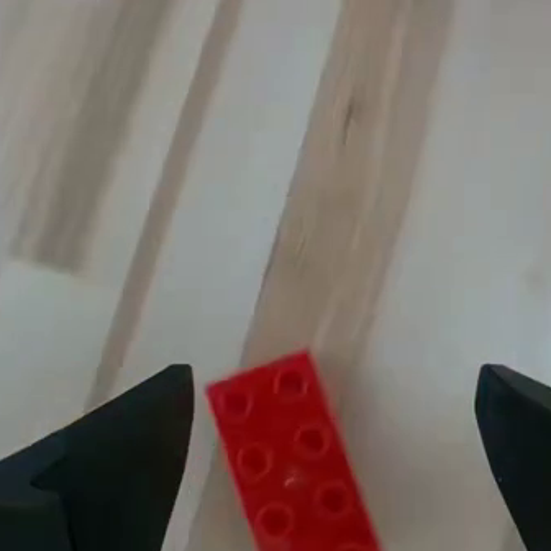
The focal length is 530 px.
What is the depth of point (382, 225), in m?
0.172
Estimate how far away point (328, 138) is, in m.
0.179
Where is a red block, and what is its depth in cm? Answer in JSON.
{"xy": [294, 473], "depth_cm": 13.9}
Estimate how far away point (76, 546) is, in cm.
5.9
